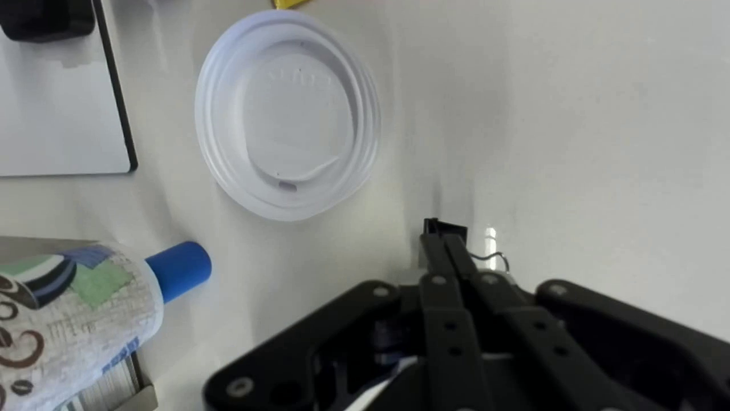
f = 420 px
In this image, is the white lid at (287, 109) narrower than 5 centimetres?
No
